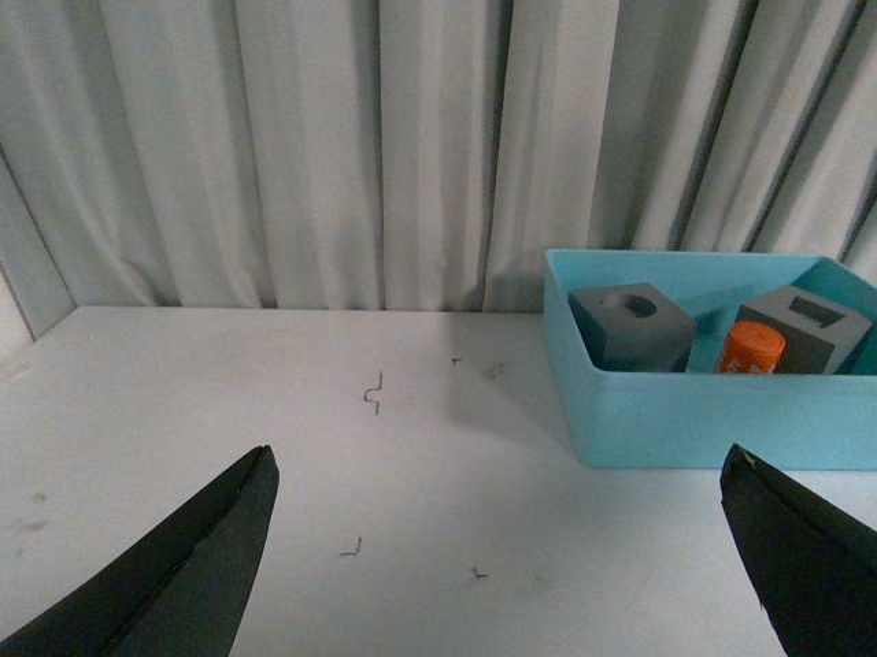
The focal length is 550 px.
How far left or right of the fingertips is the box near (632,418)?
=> right: 14.2 centimetres
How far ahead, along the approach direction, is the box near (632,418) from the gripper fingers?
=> 25.6 centimetres
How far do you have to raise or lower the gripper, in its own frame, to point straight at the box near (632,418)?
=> down: 19.6 centimetres
